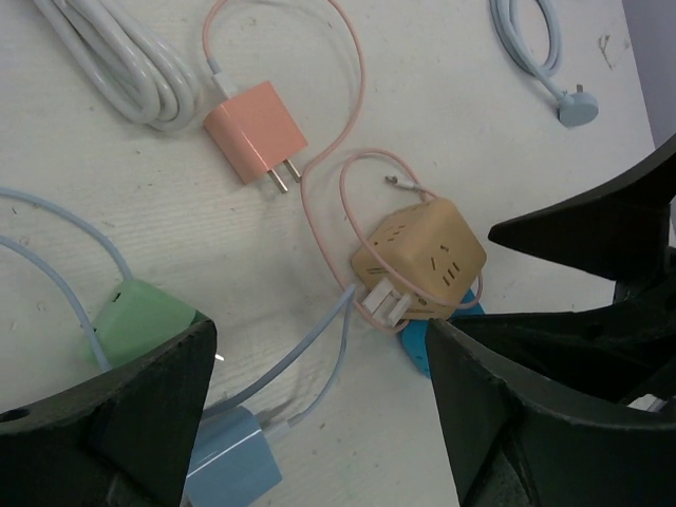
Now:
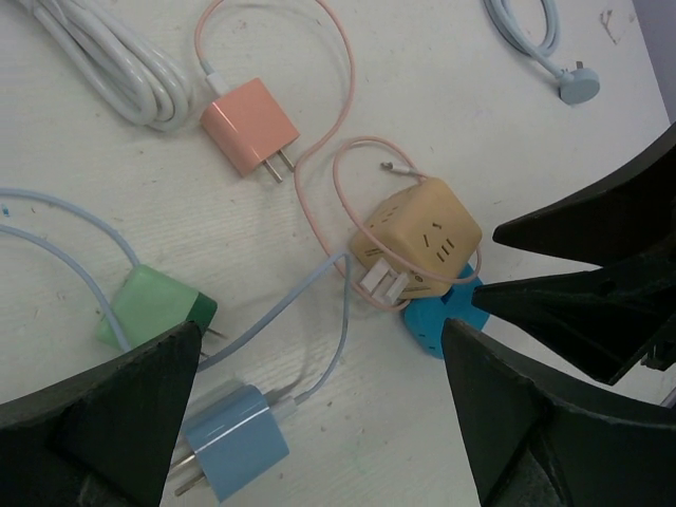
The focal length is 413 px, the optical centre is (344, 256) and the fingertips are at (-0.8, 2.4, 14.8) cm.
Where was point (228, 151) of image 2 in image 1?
[232, 157]
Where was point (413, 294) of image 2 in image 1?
[413, 315]
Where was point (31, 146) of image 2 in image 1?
[13, 139]
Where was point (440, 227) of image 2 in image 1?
[447, 250]
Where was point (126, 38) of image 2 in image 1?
[129, 27]
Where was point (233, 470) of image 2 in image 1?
[223, 499]
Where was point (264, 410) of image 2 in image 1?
[256, 432]
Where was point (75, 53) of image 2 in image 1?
[71, 39]
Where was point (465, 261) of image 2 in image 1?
[468, 286]
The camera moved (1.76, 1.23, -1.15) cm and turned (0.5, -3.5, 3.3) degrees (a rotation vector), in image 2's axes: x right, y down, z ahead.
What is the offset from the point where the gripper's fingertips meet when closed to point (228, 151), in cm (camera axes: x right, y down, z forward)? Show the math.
Match in image 1: (232, 157)
Lens distortion: small
Without the rotation = (232, 157) rotated by (-0.5, 3.5, -3.3) degrees = (254, 168)
Disparity in x = 254 - 228 = 26 px
Pixels from centre = 254 - 344 = -90 px
Depth = (focal length × move right - pixels from centre × move ahead) / disparity = (413 × 1.76 - (-90) × (-1.15)) / 26 = (726.88 - 103.5) / 26 = 623.38 / 26 = 24.0 cm
Right of the camera = (x - centre x) × depth / focal length = (228 - 344) × 24.0 / 413 = -6.7 cm
Down from the camera = (y - centre y) × depth / focal length = (151 - 256) × 24.0 / 413 = -6.1 cm
Offset = (right, down, depth) - fingertips = (-6.7, -6.1, 24.0) - (-0.8, 2.4, 14.8) = (-5.9, -8.5, 9.2) cm
Would closing now pinch that exact spot? no
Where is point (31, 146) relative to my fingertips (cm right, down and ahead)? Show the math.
Match in image 1: (13, 139)
Lens distortion: small
Without the rotation = (13, 139) rotated by (-0.5, 3.5, -3.3) degrees = (48, 166)
Disparity in y = 166 - 146 = 20 px
Pixels from centre = 166 - 256 = -90 px
Depth = (focal length × move down - pixels from centre × move ahead) / disparity = (413 × 1.23 - (-90) × (-1.15)) / 20 = (507.99 - 103.5) / 20 = 404.49 / 20 = 20.2 cm
Right of the camera ≈ -15.6 cm
Down from the camera ≈ -5.5 cm
Offset = (right, down, depth) - fingertips = (-15.6, -5.5, 20.2) - (-0.8, 2.4, 14.8) = (-14.8, -7.9, 5.4) cm
Would closing now pinch that exact spot? no
